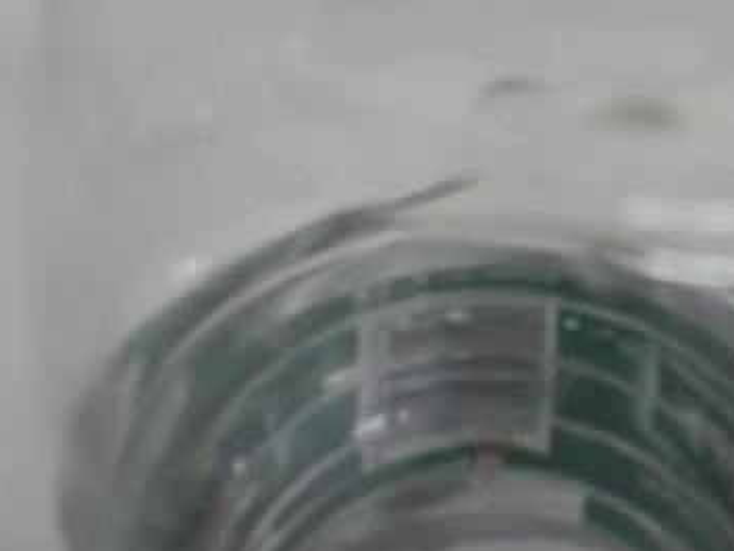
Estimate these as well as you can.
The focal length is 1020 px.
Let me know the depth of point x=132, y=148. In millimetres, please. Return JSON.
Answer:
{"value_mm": 289}
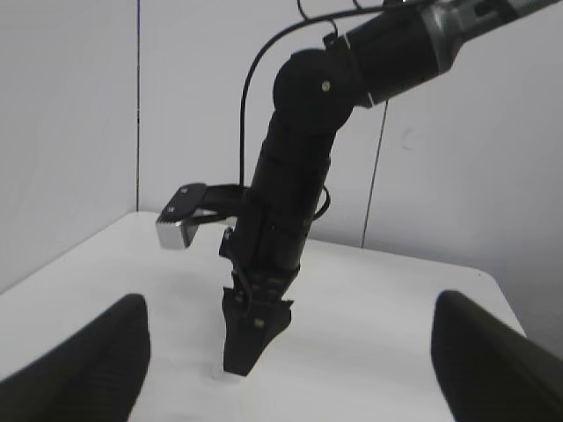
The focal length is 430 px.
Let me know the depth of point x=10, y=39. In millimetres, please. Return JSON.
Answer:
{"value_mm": 440}
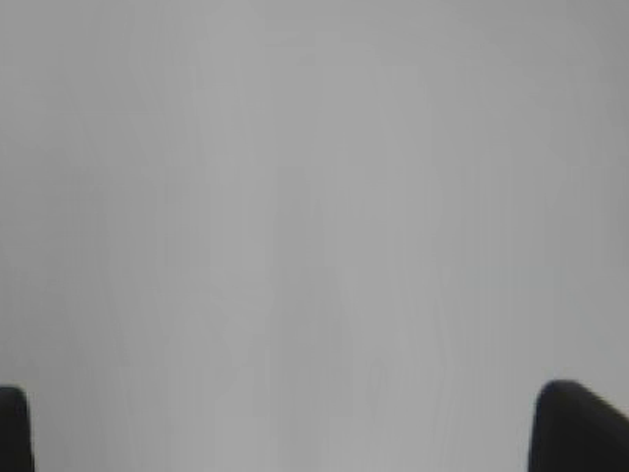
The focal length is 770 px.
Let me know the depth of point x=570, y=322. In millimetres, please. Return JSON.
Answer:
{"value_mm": 311}
